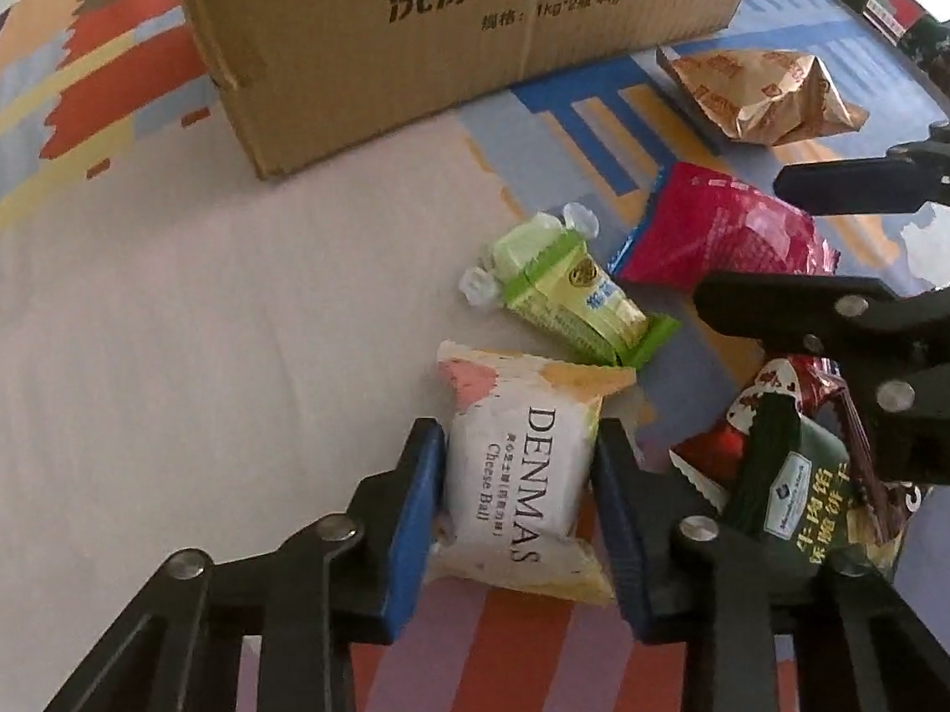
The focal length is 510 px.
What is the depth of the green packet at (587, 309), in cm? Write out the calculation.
Physical size ≈ 4.2 cm
Edges: (531, 258), (645, 362)
Size in the image = sqrt((645 - 531)^2 + (362 - 258)^2) = 154 px
Depth = focal length * physical size / size in the image = 510 * 4.2 / 154 = 13.9 cm
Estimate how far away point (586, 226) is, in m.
0.16
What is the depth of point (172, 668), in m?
0.04
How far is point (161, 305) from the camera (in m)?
0.14
